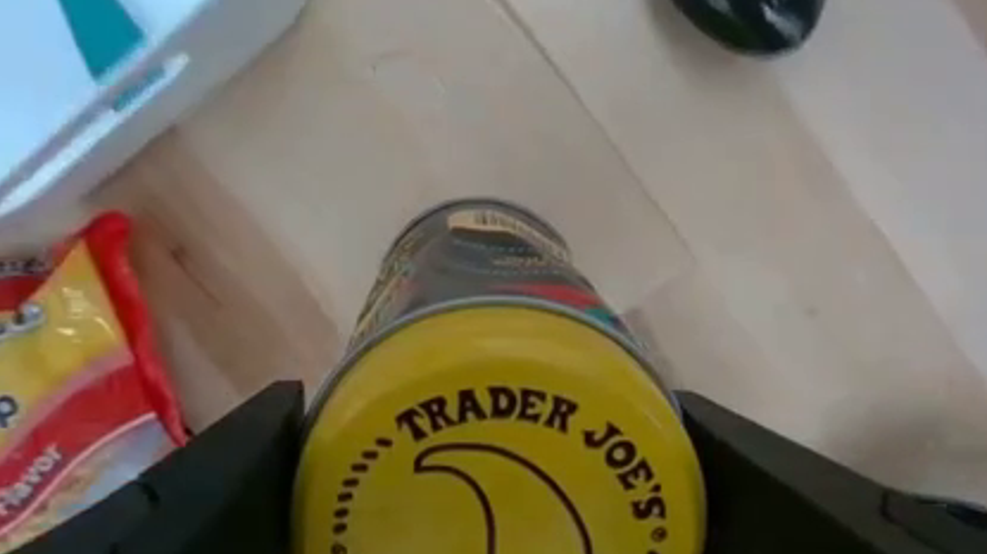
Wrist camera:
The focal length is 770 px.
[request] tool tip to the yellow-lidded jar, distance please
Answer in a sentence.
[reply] That's about 2.7 centimeters.
